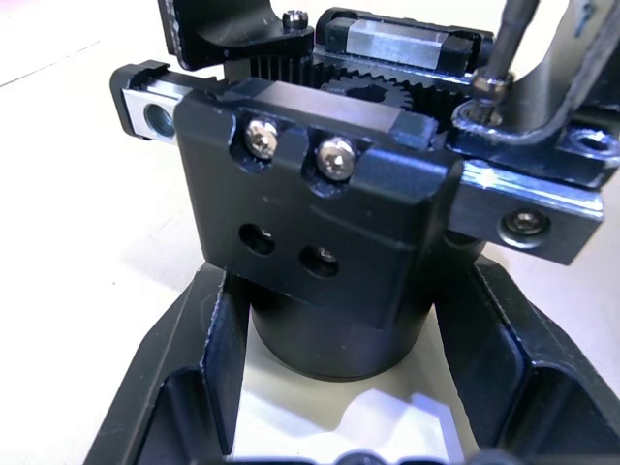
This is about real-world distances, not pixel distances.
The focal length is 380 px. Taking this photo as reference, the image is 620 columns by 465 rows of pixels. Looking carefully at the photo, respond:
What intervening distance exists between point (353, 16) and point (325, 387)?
0.08m

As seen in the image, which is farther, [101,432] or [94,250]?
[94,250]

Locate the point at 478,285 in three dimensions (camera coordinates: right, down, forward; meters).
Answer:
(0.032, 0.010, 0.071)

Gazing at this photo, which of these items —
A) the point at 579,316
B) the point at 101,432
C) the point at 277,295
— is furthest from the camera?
the point at 579,316

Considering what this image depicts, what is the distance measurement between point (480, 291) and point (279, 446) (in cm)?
5.3

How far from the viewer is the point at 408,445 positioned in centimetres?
8.1

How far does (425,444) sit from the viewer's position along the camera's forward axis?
0.08 meters

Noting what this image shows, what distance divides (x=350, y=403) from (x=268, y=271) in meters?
0.04

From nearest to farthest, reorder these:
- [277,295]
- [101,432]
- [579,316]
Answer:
[101,432]
[277,295]
[579,316]

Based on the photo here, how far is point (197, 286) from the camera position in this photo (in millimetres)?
73

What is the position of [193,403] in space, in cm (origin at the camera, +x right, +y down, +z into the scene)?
(-1.9, 2.8, 6.1)

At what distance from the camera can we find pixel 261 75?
7.5cm

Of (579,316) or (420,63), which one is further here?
(579,316)

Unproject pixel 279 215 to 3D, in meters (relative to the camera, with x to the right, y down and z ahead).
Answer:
(-0.005, -0.002, 0.058)

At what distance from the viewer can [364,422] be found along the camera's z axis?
0.277ft

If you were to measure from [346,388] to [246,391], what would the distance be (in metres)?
0.02

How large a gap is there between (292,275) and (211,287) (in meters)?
0.02

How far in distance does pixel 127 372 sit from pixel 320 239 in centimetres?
3.8

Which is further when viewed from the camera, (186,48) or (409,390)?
(409,390)

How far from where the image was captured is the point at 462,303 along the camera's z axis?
0.07 m

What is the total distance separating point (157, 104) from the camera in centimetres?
6.8

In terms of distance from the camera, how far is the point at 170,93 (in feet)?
0.22

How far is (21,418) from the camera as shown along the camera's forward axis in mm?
83
